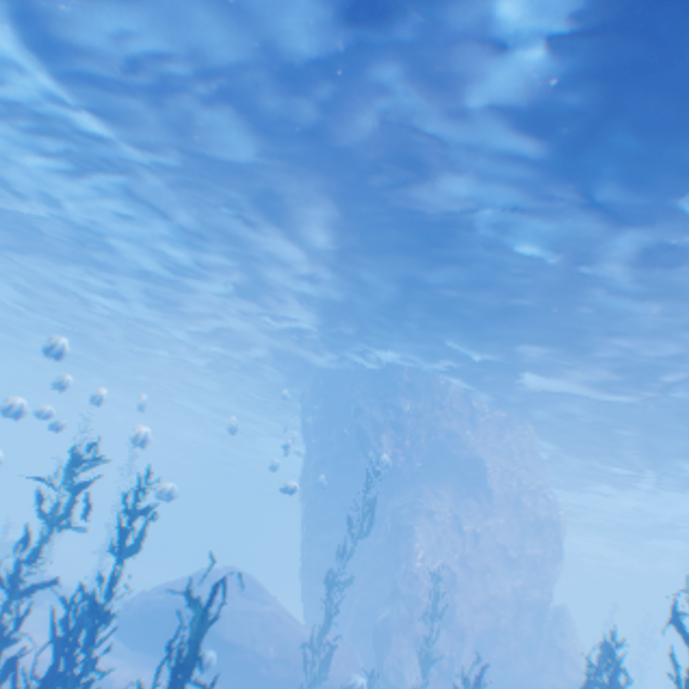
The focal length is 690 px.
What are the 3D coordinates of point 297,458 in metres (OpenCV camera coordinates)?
(-3.86, 9.95, 58.34)

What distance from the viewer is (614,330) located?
1831cm

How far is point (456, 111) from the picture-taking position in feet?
41.2

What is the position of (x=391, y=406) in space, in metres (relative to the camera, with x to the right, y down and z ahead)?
(1.76, 2.40, 25.36)

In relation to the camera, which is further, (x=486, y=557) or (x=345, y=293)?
(x=486, y=557)

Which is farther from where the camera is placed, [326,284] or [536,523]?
[536,523]

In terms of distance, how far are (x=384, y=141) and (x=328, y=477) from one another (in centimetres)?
1839

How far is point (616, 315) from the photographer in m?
17.5

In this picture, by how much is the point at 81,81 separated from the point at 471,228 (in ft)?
27.8

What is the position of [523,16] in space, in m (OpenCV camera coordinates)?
(2.49, -4.36, 10.39)

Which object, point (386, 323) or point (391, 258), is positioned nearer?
point (391, 258)

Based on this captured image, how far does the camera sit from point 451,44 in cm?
1125

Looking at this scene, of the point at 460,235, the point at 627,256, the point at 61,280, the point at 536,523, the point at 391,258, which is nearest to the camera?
the point at 627,256

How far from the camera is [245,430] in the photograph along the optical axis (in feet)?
170

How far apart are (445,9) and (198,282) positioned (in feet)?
50.2

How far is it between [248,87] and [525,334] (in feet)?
34.4

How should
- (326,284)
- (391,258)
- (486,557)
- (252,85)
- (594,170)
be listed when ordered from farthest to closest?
1. (486,557)
2. (326,284)
3. (391,258)
4. (252,85)
5. (594,170)

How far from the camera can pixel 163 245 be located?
22196mm

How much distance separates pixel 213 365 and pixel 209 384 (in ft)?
16.7

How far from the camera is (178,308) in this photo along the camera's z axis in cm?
2782

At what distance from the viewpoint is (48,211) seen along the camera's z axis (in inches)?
880

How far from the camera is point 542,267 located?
16.4 meters

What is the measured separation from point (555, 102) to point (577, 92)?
0.41 metres
